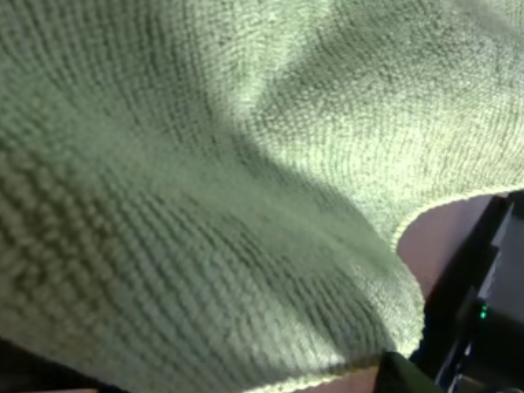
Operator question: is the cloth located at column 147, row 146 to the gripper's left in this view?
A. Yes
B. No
A.
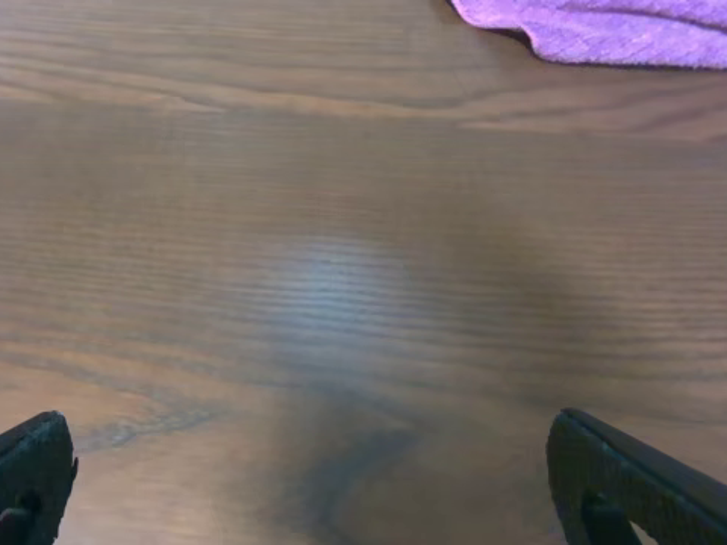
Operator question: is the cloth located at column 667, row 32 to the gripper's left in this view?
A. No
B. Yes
A.
